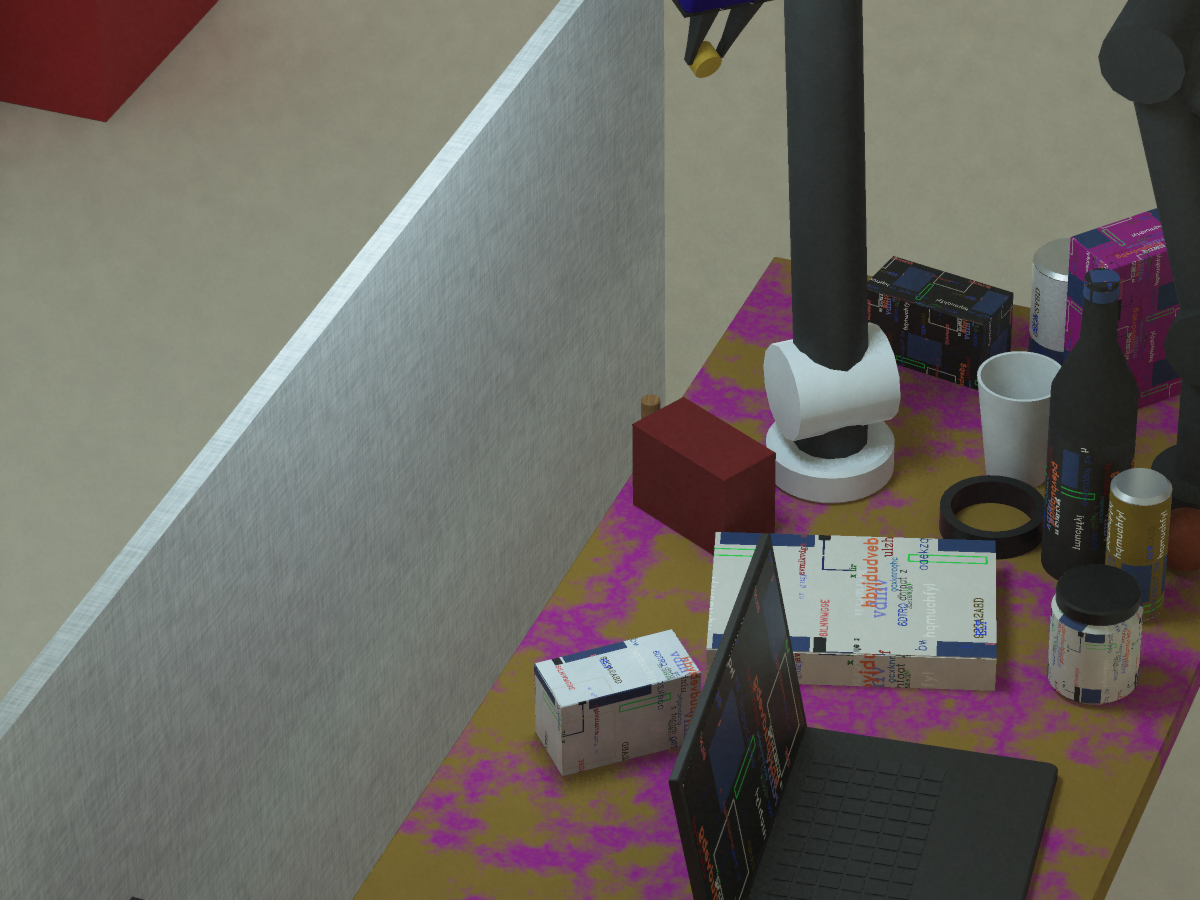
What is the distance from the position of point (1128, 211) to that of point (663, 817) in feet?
7.187

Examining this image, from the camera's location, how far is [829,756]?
3693 mm

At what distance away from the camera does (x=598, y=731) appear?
3.682 meters

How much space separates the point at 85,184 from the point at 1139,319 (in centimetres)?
205.6

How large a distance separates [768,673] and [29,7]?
2485 millimetres

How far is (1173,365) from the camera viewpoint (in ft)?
12.748

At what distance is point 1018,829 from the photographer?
3615 millimetres

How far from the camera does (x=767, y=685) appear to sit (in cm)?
360.9

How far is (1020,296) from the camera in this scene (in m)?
5.502

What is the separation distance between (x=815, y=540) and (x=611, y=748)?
1.057 ft

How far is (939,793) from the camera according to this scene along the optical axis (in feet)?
11.986

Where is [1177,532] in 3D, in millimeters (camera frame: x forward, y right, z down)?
(3884, 508, 73)

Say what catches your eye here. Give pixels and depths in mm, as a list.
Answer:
- can [1140,532]: 3797 mm
- box [702,474]: 3906 mm

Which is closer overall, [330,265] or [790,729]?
[790,729]

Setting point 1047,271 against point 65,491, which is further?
point 65,491

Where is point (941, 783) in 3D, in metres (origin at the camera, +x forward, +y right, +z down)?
(3.664, 0.283, 0.277)

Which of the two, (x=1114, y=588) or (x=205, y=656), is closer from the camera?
(x=205, y=656)

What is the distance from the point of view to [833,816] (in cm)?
362.9
